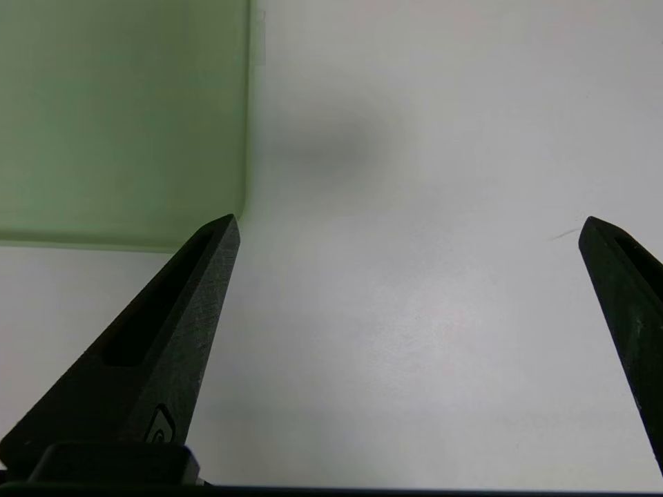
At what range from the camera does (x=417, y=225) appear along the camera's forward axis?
27.4 cm

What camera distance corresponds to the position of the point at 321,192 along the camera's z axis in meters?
0.272

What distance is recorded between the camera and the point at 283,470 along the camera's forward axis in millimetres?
291

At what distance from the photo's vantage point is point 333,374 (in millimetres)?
284

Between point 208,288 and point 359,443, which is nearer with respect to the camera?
point 208,288

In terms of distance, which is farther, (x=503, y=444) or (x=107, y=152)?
(x=503, y=444)

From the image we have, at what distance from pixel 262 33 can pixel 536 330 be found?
249mm

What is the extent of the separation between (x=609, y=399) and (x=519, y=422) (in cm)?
6.4

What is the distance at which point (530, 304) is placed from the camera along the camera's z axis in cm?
27.9

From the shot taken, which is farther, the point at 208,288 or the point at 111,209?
the point at 111,209

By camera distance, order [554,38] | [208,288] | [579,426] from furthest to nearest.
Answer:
[579,426]
[554,38]
[208,288]

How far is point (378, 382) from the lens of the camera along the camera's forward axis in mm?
284

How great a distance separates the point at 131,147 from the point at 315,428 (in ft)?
0.669

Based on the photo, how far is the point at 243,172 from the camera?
0.885ft

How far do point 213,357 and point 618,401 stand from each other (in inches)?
10.57

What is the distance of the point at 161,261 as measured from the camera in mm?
275

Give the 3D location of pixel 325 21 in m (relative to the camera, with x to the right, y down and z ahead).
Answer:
(-0.003, -0.133, 0.262)

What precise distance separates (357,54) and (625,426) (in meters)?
0.301

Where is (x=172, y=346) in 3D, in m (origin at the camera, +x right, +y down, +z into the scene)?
(-0.028, 0.017, 0.080)

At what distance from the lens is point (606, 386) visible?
0.284m

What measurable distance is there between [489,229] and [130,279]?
0.721 feet

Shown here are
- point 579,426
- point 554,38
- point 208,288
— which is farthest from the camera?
point 579,426

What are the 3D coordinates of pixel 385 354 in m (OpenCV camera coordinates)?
(0.034, 0.067, 0.282)
